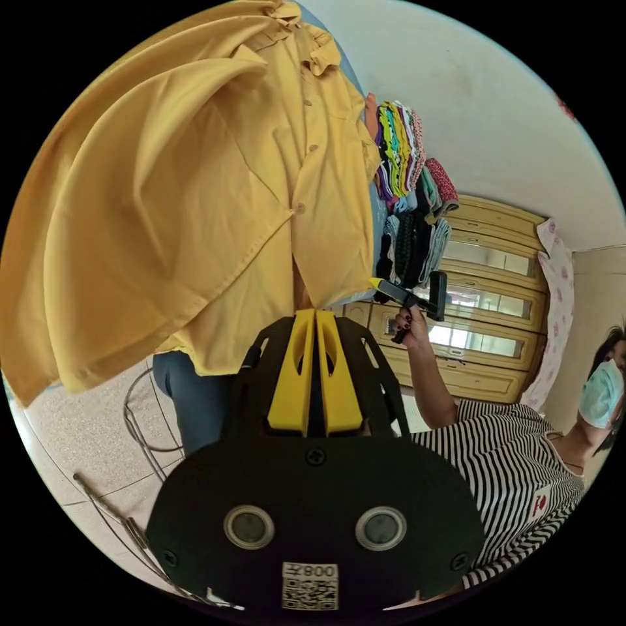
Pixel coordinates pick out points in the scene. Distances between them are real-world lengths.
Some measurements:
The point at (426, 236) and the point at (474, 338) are 110 cm apart.
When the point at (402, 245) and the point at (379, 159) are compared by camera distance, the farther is the point at (402, 245).
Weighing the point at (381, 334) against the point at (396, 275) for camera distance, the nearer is the point at (396, 275).
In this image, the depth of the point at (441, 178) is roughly 79 cm.
